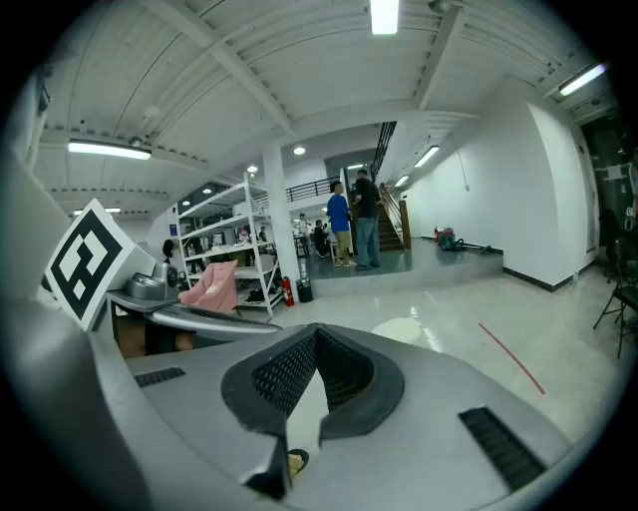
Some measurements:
The camera is separated from the bin at pixel 409,329 by 0.75 meters.
The range from the camera to the spot at 315,129 is 1.92 meters.
The spot at 338,203 and the spot at 286,313 sit about 1.94 meters from each other.
Measured from the camera, the spot at 440,263 is 2.00 meters away.
